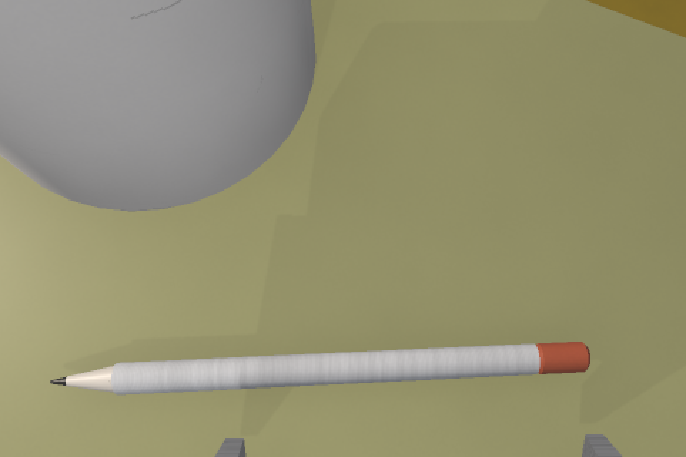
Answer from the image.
[INFO] L/R offset from the gripper to the pen: 1.8 cm left.
[INFO] planar fingertip move to the mug: 4.5 cm left, then 8.4 cm up.
[INFO] the mug depth value: 9.4 cm.
[INFO] estimated depth of the pen: 13.4 cm.
[INFO] required lateral move for the point at (331, 387): Left.
[INFO] the point at (412, 201) offset from the gripper tips along pointing direction: 4.4 cm.
[INFO] remaining stroke from fingertips to the point at (400, 443): 0.7 cm.
[INFO] the point at (331, 387) approach depth from the jaw tips: 1.4 cm.
